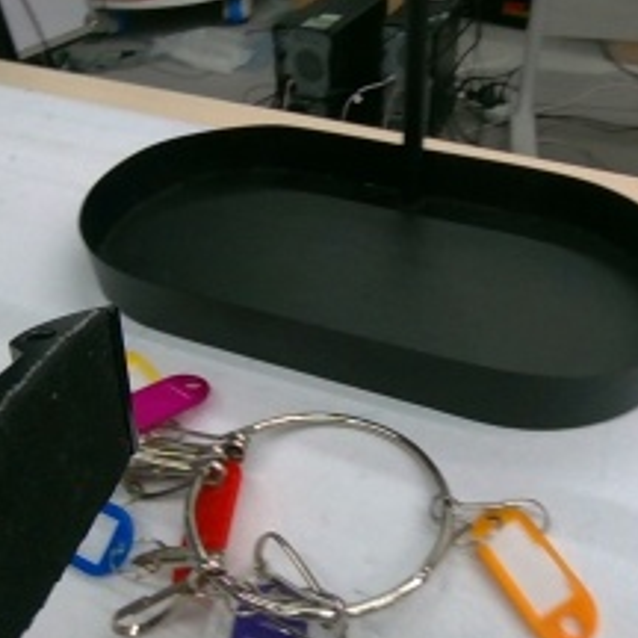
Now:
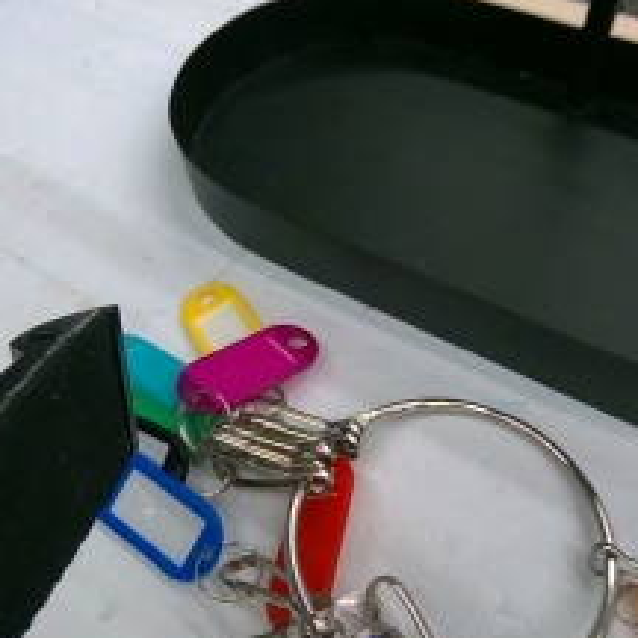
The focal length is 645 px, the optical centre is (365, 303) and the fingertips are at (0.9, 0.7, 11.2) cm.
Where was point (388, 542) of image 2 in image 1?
[274, 523]
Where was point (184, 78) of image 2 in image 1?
[91, 202]
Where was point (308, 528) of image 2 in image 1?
[204, 508]
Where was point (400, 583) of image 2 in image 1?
[282, 539]
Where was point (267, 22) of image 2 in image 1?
[160, 158]
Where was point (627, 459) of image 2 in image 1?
[461, 442]
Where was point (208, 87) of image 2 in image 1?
[112, 209]
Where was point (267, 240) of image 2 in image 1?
[168, 317]
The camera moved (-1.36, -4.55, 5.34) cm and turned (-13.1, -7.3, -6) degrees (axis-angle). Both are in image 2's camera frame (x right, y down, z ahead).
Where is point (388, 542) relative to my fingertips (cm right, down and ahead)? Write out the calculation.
Same point in image 1: (274, 523)
Lens distortion: small
Without the rotation = (274, 523) rotated by (13.1, 7.3, 6) degrees = (346, 361)
Disparity in y = 361 − 542 = -181 px
Pixels from centre = 361 − 303 = 58 px
Depth = (focal length × move down − pixels from centre × move ahead) / disparity = (645 × (-4.55) − 58 × 5.34) / (-181) = (-2934.75 − 309.72) / (-181) = -3244.47 / (-181) = 17.9 cm
Right of the camera = (x − centre x) × depth / focal length = (388 − 365) × 17.9 / 645 = 0.6 cm
Down from the camera = (y − centre y) × depth / focal length = (542 − 303) × 17.9 / 645 = 6.6 cm
From the fingertips = (right, down, depth) − fingertips = (0.6, 6.6, 17.9) − (0.9, 0.7, 11.2) = (-0.3, 5.9, 6.7) cm
If I closed now, would that point be between the fingertips? no
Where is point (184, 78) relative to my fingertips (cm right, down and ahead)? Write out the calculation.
Same point in image 1: (91, 202)
Lens distortion: small
Without the rotation = (91, 202) rotated by (13.1, 7.3, 6) degrees = (189, 26)
Disparity in y = 26 − 78 = -52 px
Pixels from centre = 26 − 303 = -277 px
Depth = (focal length × move down − pixels from centre × move ahead) / disparity = (645 × (-4.55) − (-277) × 5.34) / (-52) = (-2934.75 − (-1479.18)) / (-52) = -1455.57 / (-52) = 28.0 cm
Right of the camera = (x − centre x) × depth / focal length = (184 − 365) × 28.0 / 645 = -7.9 cm
Down from the camera = (y − centre y) × depth / focal length = (78 − 303) × 28.0 / 645 = -9.8 cm
From the fingertips = (right, down, depth) − fingertips = (-7.9, -9.8, 28.0) − (0.9, 0.7, 11.2) = (-8.8, -10.5, 16.8) cm
If I closed now, would that point be between the fingertips? no
